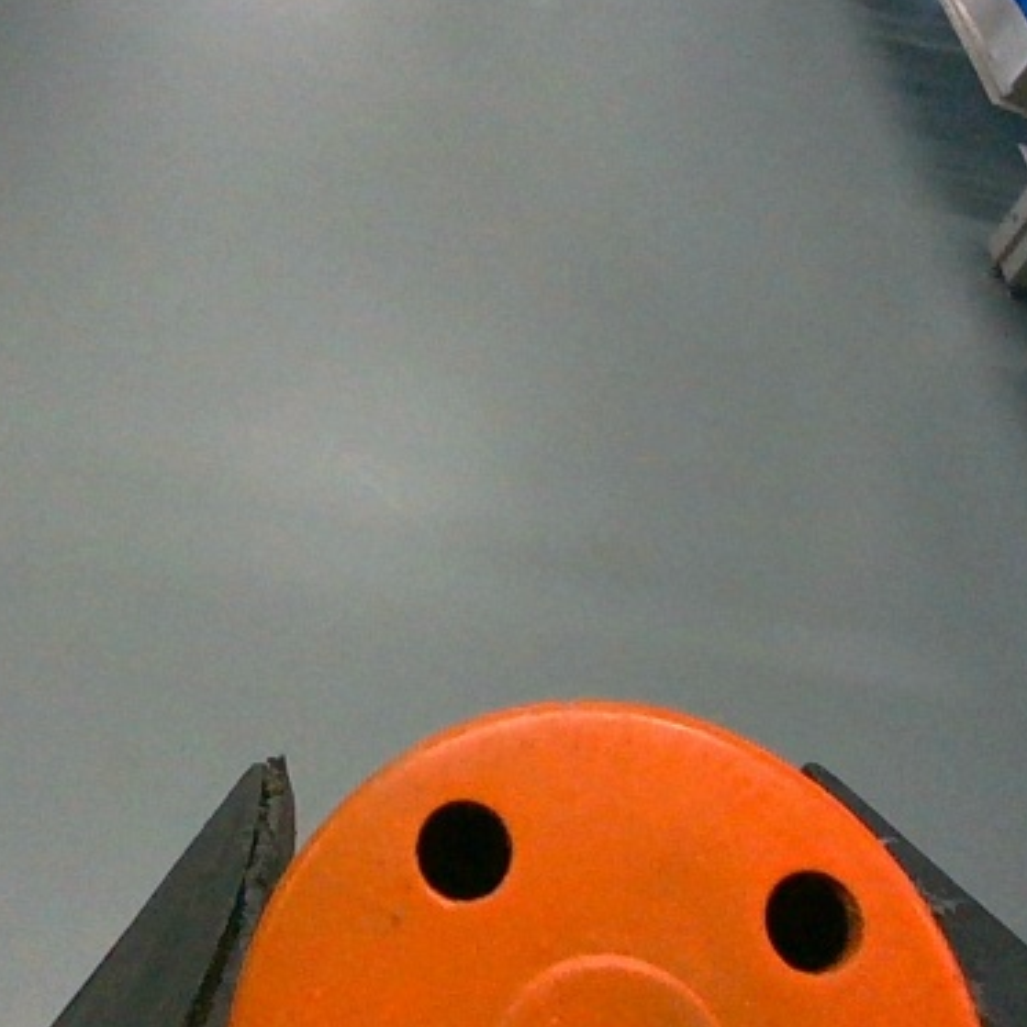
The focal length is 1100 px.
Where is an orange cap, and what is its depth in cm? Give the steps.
Position in the image: (585, 918)
Edge pixels: (262, 919), (929, 919)
Size in pixels = 929 - 262 = 667 px
Real size ≈ 4.2 cm
Depth = focal length · real size / size in pixels = 1100 · 4.2 / 667 = 6.9 cm
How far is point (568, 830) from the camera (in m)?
0.067
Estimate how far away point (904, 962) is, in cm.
6.8
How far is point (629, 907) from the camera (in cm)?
6.5
